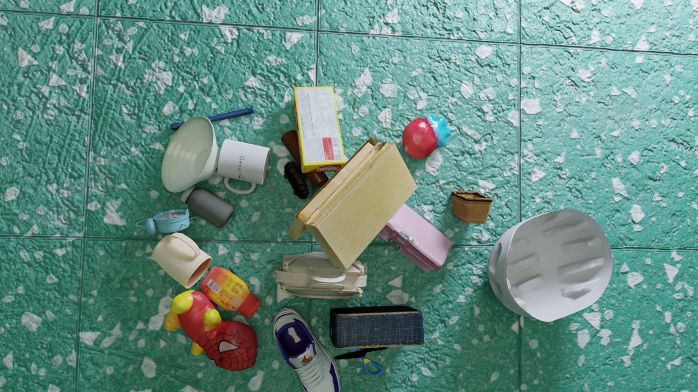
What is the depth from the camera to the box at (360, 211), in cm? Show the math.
Edges: (398, 152), (319, 244)
True span across the view ≈ 25.3 cm
Span in pixels = √((398 - 319)² + (244 - 152)²) = 121 px
Focal length ≈ 500 px
Distance from the camera = focal length × true span / span in pixels = 500 × 25.3 / 121 = 104.5 cm
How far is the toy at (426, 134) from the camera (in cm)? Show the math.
Edges: (404, 147), (446, 122)
True span across the view ≈ 11.5 cm
Span in pixels = √((446 - 404)² + (147 - 122)²) = 49 px
Distance from the camera = focal length × true span / span in pixels = 500 × 11.5 / 49 = 117.3 cm
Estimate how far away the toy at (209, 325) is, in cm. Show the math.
Edges: (170, 303), (254, 364)
True span across the view ≈ 21.9 cm
Span in pixels = √((254 - 170)² + (364 - 303)²) = 104 px
Distance from the camera = focal length × true span / span in pixels = 500 × 21.9 / 104 = 105.3 cm
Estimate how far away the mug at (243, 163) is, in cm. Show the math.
Edges: (247, 143), (236, 193)
True span across the view ≈ 11.5 cm
Span in pixels = √((247 - 236)² + (193 - 143)²) = 51 px
Distance from the camera = focal length × true span / span in pixels = 500 × 11.5 / 51 = 112.7 cm
